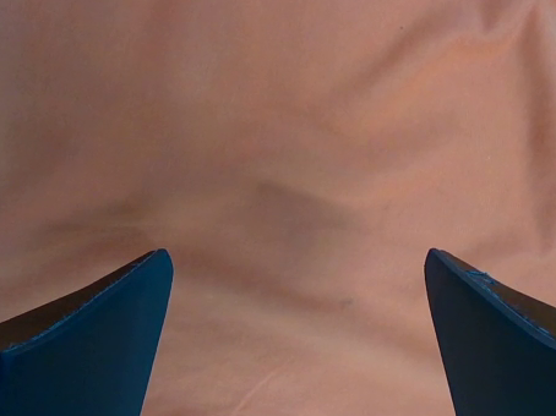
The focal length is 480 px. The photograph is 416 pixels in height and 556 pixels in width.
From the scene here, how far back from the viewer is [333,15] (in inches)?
6.69

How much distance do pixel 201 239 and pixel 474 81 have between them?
0.127 m

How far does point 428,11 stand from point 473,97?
0.040 m

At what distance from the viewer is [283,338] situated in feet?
0.606

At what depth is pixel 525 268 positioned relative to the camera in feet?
0.718

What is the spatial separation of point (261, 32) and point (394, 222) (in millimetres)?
89

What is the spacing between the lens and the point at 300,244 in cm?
18.0

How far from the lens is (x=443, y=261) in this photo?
131 millimetres

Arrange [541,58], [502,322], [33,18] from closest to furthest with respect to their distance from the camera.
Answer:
[502,322]
[33,18]
[541,58]

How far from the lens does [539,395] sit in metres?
0.077

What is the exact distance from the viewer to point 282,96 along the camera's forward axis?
0.169m

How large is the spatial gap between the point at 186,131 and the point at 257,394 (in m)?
0.103

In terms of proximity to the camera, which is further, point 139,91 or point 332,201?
point 332,201

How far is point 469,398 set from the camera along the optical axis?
0.110 meters

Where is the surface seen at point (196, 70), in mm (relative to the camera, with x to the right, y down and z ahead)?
(-27, -45, 159)

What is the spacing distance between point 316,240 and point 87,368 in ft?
0.339

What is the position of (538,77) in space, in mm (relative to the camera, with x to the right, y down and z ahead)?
(114, -57, 203)

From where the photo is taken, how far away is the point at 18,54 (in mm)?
143

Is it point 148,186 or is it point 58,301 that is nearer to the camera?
point 58,301

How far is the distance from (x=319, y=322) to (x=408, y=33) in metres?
0.117

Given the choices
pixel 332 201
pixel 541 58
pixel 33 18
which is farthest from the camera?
pixel 541 58

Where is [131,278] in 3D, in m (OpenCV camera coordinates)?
(-0.036, 0.017, 0.119)
